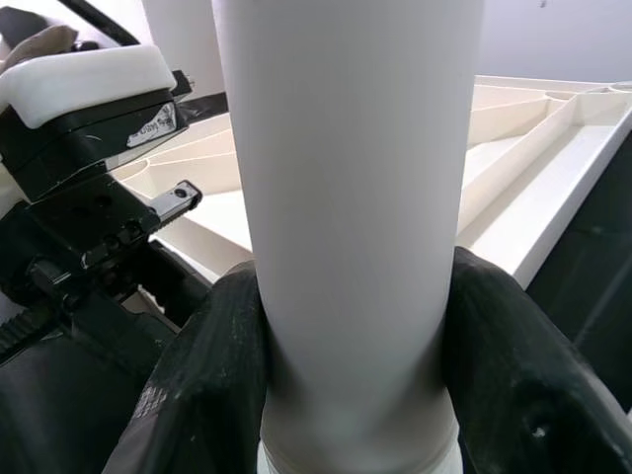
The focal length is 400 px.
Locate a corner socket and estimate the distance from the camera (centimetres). Not in frame.
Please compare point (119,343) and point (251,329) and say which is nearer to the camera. Point (251,329).
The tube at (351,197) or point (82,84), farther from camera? Point (82,84).
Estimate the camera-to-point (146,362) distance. 11.9 centimeters.
